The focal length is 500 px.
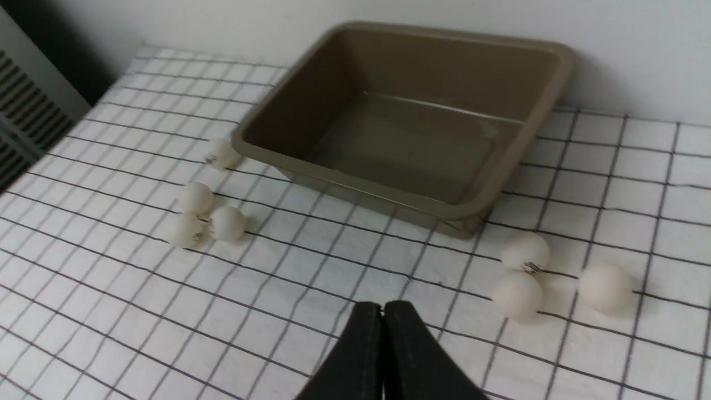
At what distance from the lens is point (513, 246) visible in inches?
16.91

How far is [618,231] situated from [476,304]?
5.55 inches

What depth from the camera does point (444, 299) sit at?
453 mm

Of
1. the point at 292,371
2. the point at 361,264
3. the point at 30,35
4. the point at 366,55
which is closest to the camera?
the point at 292,371

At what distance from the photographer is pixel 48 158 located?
2.508 feet

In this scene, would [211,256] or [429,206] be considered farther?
[211,256]

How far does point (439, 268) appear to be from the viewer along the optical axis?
0.474 m

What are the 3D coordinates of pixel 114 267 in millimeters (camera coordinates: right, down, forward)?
(-294, 68, 591)

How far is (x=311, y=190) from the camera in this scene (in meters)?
0.576

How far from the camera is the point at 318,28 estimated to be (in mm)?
655

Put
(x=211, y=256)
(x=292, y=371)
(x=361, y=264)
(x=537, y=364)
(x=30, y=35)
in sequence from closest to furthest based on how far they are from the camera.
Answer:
(x=537, y=364)
(x=292, y=371)
(x=361, y=264)
(x=211, y=256)
(x=30, y=35)

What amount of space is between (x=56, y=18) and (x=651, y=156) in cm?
107.8

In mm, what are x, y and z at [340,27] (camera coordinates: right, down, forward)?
(-31, -218, 606)

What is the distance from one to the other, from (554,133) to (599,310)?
0.668 feet

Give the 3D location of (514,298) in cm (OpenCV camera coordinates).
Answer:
(11.9, 7.2, 40.6)

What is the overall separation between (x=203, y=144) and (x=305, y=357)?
0.359m

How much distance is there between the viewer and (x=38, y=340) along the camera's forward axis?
0.556 meters

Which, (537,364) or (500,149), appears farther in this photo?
(500,149)

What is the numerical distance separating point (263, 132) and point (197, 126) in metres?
0.200

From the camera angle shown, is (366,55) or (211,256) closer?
(211,256)

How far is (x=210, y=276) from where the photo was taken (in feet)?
1.782

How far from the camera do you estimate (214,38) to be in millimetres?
791

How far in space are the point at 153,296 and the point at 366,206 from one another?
0.251 m
